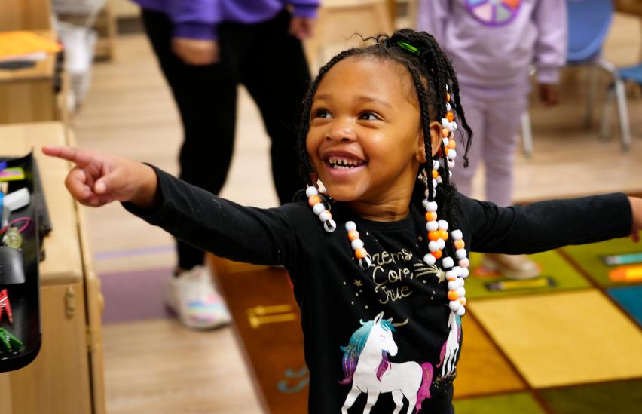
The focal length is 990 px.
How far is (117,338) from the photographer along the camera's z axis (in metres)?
2.99

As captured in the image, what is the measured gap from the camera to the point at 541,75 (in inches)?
122

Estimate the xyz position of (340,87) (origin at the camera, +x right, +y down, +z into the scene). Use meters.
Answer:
(0.03, -0.18, 1.47)

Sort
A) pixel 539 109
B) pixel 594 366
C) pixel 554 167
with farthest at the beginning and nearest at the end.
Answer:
pixel 539 109 → pixel 554 167 → pixel 594 366

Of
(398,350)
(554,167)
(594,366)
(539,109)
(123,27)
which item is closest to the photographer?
(398,350)

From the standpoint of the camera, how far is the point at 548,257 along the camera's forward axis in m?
3.45

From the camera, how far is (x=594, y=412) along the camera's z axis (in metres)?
2.55

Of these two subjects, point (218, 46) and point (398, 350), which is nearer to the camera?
point (398, 350)

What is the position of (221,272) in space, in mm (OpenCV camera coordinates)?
(-342, 226, 3429)

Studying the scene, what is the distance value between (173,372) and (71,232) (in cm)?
94

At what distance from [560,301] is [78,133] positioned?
2.64m

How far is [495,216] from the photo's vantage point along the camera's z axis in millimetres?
1628

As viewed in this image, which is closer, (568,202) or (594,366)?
(568,202)

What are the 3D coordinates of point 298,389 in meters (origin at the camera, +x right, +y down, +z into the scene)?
(-0.06, 0.49, 2.70)

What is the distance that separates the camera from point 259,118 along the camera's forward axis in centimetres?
501

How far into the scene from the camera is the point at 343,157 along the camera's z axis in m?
1.44

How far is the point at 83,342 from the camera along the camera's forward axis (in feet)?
6.05

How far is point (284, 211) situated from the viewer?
1.48 metres

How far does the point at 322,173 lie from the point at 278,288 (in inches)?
72.6

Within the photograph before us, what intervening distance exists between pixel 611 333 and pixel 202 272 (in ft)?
4.08

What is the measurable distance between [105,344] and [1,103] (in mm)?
789

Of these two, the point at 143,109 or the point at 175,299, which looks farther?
the point at 143,109

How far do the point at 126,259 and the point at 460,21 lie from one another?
1434 millimetres
